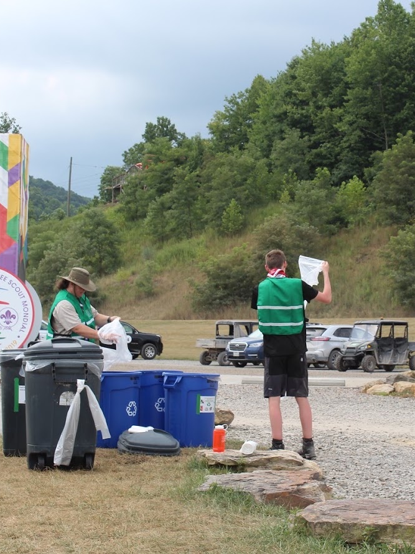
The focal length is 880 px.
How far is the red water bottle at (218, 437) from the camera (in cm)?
804.7
